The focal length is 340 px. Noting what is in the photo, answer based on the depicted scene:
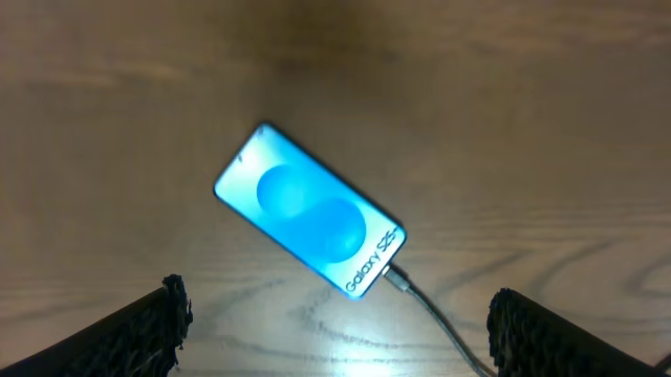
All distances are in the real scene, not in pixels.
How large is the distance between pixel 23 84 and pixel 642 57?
541 mm

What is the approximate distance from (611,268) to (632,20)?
22.9 centimetres

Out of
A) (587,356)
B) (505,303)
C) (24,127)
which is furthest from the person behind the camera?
(24,127)

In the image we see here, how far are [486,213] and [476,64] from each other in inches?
5.23

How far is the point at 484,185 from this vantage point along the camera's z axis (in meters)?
0.303

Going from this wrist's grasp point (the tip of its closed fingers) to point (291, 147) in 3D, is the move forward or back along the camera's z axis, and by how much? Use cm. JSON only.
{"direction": "forward", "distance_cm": 18.7}

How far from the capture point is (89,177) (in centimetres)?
28.3

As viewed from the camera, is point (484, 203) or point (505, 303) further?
point (484, 203)

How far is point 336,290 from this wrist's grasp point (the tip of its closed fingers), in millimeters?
209

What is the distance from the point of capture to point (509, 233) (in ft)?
1.001

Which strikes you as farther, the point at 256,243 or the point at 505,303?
the point at 256,243

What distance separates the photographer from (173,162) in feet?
0.941

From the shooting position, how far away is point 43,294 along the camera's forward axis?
282mm

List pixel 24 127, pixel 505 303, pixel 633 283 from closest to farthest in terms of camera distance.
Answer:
1. pixel 505 303
2. pixel 24 127
3. pixel 633 283

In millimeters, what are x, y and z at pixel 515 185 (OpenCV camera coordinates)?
(159, -3, 305)

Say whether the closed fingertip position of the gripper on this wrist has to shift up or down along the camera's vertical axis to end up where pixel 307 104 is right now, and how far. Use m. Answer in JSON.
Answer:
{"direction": "up", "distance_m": 0.106}

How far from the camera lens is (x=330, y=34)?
0.961 feet

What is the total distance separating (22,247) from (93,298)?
72 millimetres

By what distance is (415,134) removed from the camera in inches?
11.76

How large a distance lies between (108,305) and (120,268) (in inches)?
1.30

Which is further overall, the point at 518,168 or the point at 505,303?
the point at 518,168

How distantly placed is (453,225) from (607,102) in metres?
0.183

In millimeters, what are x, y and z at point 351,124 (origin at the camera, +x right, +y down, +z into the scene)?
(12, -56, 295)

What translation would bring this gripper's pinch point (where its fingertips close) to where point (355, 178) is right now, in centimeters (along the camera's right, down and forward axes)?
(1.6, -4.3, 20.1)

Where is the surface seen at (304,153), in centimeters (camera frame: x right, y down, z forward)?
(-2.8, -3.0, 28.6)

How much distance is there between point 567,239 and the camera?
309 millimetres

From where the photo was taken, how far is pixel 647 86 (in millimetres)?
311
